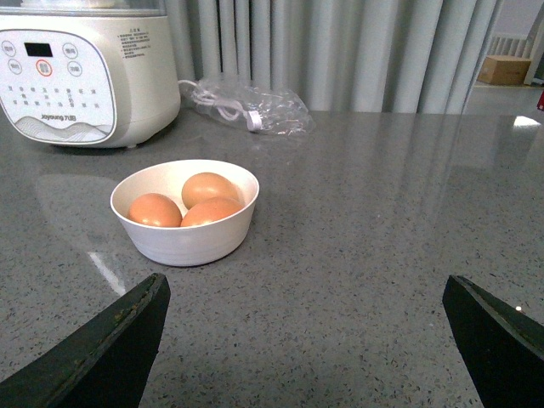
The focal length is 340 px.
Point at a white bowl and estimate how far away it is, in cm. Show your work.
Pixel: (201, 244)
Opposite edges: (115, 212), (252, 212)
Apparent size = 252 - 115 = 137 px
Real size ≈ 10.3 cm
Depth = focal length · real size / apparent size = 340 · 10.3 / 137 = 25.6 cm
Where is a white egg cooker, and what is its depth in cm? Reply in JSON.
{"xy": [89, 78], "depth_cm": 38.9}
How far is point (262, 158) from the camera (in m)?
0.458
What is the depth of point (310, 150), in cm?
48.6
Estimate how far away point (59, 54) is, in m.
0.377
